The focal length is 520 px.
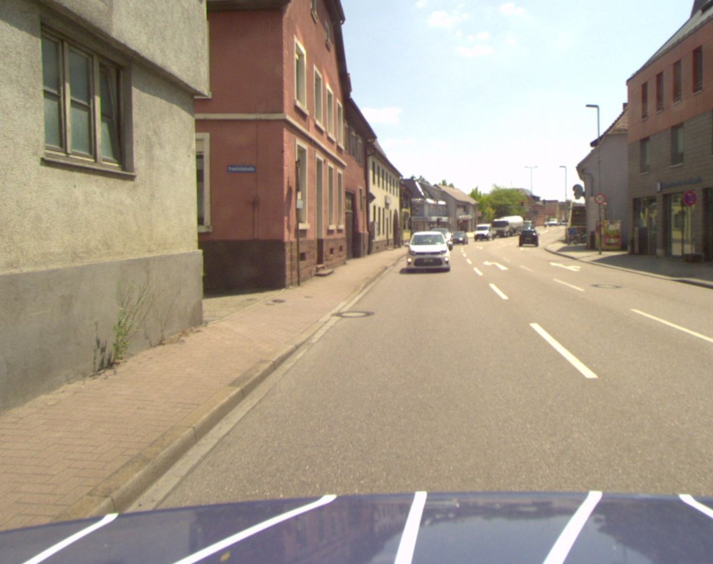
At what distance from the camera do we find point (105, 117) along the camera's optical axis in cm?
589

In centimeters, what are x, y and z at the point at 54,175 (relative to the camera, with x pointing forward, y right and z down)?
(503, -270, -100)

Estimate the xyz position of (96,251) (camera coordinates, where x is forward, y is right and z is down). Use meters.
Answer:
(5.46, -2.50, -0.34)

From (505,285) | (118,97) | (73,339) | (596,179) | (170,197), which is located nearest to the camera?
(73,339)

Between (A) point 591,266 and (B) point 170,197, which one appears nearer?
(B) point 170,197

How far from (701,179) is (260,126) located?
685 inches

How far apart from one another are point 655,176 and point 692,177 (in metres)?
3.71

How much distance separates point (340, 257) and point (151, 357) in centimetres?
1383

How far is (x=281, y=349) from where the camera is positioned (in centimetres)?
748

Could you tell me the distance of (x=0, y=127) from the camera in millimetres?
4267

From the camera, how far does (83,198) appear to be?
5250 mm

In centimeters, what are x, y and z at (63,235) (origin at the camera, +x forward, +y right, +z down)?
(498, -256, -45)

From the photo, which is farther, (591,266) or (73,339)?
(591,266)

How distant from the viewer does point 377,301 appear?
1238cm

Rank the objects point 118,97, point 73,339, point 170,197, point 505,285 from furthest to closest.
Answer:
point 505,285 > point 170,197 > point 118,97 > point 73,339

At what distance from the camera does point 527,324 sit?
28.0 ft

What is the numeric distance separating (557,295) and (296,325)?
20.1 feet

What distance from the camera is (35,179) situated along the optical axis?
15.2ft

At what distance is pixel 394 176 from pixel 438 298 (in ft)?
96.5

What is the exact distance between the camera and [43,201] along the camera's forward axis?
4737mm

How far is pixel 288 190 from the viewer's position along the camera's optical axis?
1260 cm

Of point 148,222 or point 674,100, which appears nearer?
point 148,222

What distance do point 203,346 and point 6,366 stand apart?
3.01m
